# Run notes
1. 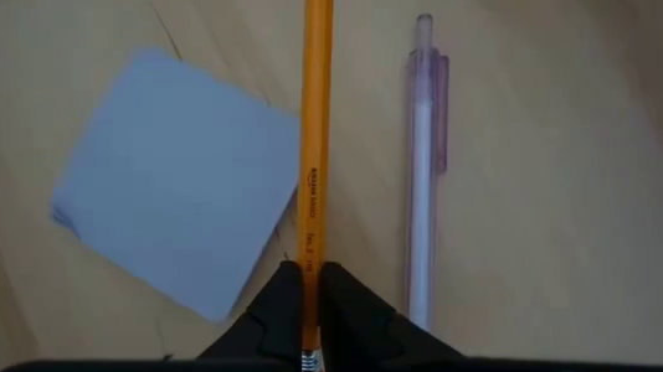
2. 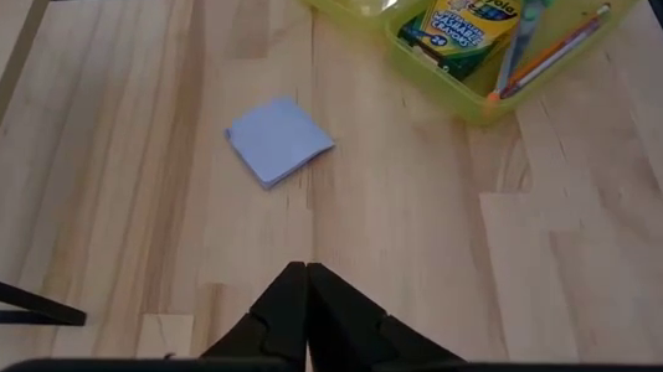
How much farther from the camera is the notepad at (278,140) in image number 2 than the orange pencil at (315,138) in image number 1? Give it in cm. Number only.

26.7

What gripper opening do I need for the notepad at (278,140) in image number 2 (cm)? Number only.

7.7

